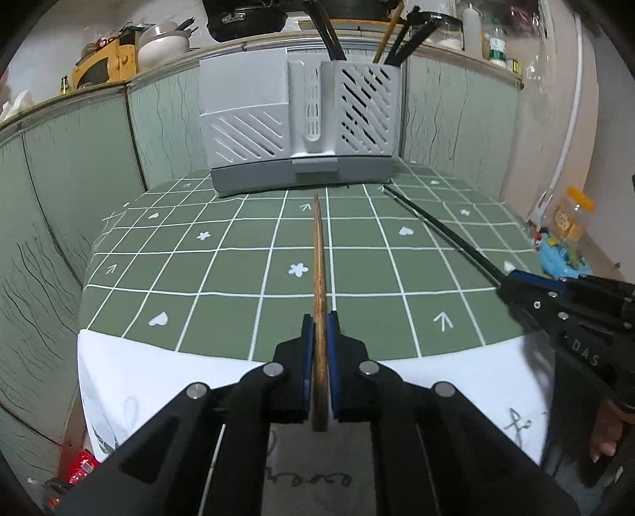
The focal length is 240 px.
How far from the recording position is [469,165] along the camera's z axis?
0.648 m

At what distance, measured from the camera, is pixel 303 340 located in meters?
0.097

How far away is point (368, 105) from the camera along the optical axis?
24.2cm

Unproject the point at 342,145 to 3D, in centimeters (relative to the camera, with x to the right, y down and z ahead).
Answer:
(3.0, -14.5, 27.4)

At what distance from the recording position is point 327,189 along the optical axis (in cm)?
29.1

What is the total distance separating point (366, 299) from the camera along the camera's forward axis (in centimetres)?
15.8

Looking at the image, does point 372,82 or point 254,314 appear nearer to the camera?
point 254,314

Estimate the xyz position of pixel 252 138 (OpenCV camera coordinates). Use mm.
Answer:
(-76, -146, 250)

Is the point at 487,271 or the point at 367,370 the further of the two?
the point at 487,271

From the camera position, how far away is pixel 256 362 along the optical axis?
0.125 metres

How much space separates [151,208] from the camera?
0.905 feet

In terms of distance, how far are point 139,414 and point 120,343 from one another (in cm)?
6.0

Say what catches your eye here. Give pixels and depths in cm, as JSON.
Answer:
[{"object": "green tablecloth", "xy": [237, 273], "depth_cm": 17.9}, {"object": "brown wooden chopstick", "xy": [319, 254], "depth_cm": 18.4}]

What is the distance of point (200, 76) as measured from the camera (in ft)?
0.656

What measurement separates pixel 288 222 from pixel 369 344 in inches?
5.64

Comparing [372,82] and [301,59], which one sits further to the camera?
[372,82]

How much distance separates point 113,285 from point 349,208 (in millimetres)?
250

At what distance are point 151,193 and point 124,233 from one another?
0.389ft
